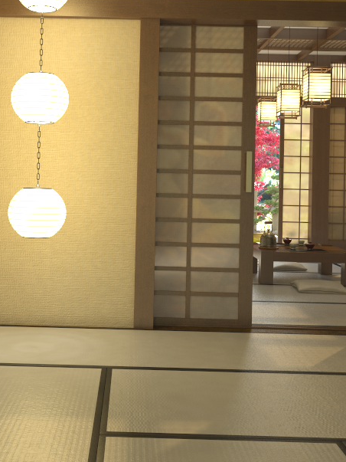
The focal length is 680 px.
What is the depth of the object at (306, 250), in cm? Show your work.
Edge pixels: (285, 249), (324, 249)
Actual size ≈ 42.4 cm
Apparent size = 324 − 285 = 39 px
Depth = focal length × actual size ÷ apparent size = 680 × 42.4 ÷ 39 = 739.3 cm
